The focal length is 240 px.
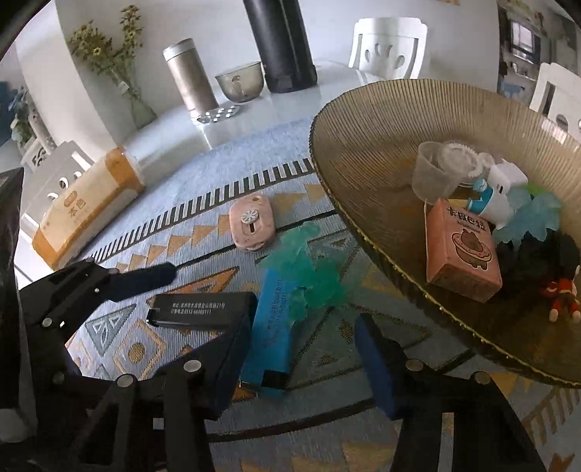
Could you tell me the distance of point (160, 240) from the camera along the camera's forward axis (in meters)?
0.208

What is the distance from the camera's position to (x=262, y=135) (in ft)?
0.992

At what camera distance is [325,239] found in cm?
16.3

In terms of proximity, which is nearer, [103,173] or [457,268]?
[457,268]

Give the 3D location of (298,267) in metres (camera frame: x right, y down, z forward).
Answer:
(0.004, 0.015, 0.116)

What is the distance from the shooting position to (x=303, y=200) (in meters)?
0.194

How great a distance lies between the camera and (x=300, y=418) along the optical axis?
0.093 meters

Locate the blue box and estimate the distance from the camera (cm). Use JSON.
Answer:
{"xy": [270, 328], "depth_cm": 11.7}

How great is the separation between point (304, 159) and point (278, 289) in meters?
0.150

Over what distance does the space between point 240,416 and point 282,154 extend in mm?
238

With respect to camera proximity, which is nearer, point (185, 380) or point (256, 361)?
point (185, 380)

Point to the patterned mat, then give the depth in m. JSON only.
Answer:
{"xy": [336, 421], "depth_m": 0.088}

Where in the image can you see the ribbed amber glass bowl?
(376, 145)

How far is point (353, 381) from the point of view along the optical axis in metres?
0.100

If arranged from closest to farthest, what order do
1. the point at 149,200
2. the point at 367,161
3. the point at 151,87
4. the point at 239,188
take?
1. the point at 367,161
2. the point at 239,188
3. the point at 149,200
4. the point at 151,87

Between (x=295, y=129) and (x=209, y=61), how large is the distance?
68.1 cm

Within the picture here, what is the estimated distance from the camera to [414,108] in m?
0.179

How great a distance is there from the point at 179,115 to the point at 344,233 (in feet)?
2.157

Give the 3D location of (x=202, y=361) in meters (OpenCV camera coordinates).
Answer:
(-0.033, 0.045, 0.076)

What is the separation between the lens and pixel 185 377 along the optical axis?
6.5 cm
